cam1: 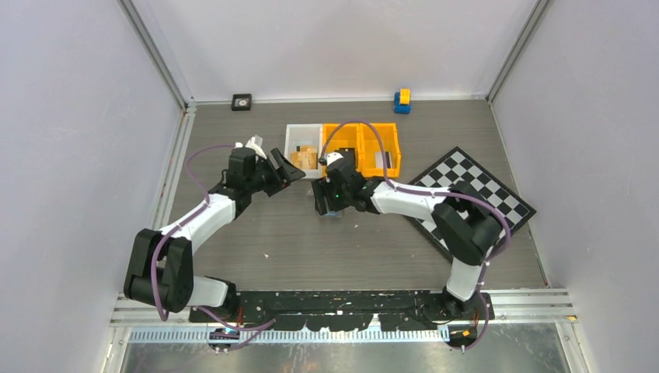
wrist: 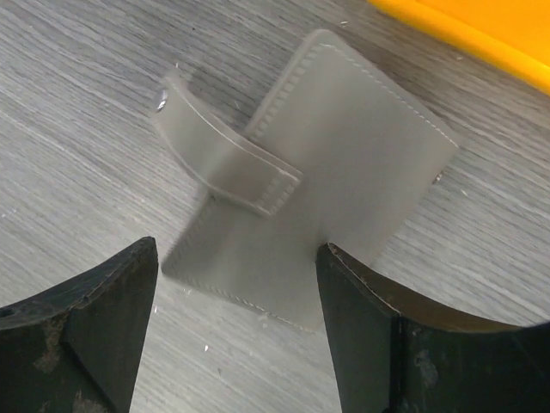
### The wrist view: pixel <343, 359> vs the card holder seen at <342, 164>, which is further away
The card holder seen at <342, 164>

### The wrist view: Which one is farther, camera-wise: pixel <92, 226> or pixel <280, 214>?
Pixel <92, 226>

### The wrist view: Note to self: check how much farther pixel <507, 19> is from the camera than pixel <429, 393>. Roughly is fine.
Around 49 mm

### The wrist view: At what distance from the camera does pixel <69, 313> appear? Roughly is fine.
Around 72 mm

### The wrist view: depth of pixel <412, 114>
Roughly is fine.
Around 144 mm

